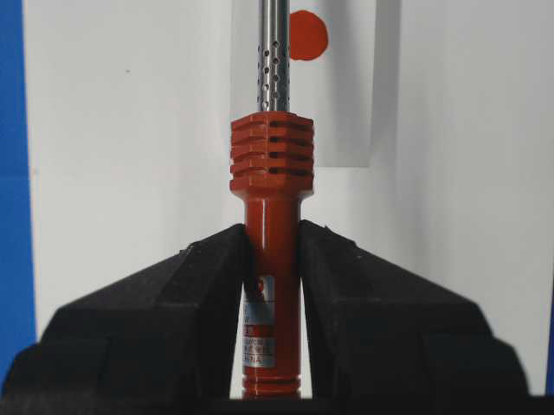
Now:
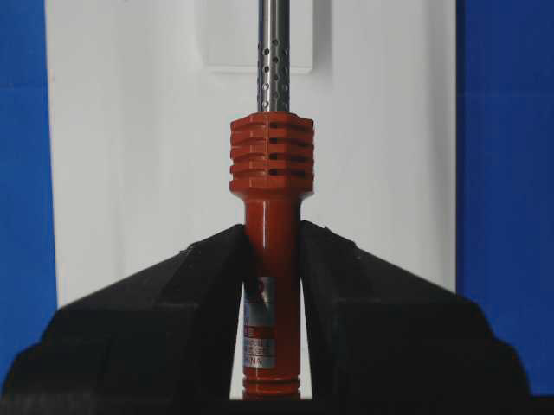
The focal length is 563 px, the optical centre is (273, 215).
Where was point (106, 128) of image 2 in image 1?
[102, 233]
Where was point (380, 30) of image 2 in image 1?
[462, 106]
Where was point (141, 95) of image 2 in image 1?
[146, 192]
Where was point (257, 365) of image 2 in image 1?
moved
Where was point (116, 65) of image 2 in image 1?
[115, 153]
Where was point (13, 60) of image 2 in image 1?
out of view
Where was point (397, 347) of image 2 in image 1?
on the gripper
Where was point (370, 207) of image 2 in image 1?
hidden
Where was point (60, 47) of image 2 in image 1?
[44, 130]
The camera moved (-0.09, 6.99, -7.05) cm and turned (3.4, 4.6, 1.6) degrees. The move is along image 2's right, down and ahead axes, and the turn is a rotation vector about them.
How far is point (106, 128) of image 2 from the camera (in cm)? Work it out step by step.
Same point in image 1: (102, 233)
Lens distortion: small
Without the rotation = (102, 233) rotated by (-3.4, -4.6, -1.6) degrees = (52, 273)
Parallax in y = 273 − 128 = 145 px
Pixels from centre = 273 − 215 = 58 px
Depth = (focal length × move down − pixels from centre × move ahead) ÷ parallax = (563 × 6.99 − 58 × (-7.05)) ÷ 145 = (3935.37 − (-408.9)) ÷ 145 = 4344.27 ÷ 145 = 30.0 cm
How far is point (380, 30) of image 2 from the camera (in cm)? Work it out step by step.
Same point in image 1: (462, 106)
Lens distortion: small
Without the rotation = (462, 106) rotated by (-3.4, -4.6, -1.6) degrees = (409, 138)
Parallax in y = 138 − 30 = 108 px
Pixels from centre = 138 − 215 = -77 px
Depth = (focal length × move down − pixels from centre × move ahead) ÷ parallax = (563 × 6.99 − (-77) × (-7.05)) ÷ 108 = (3935.37 − 542.85) ÷ 108 = 3392.52 ÷ 108 = 31.4 cm
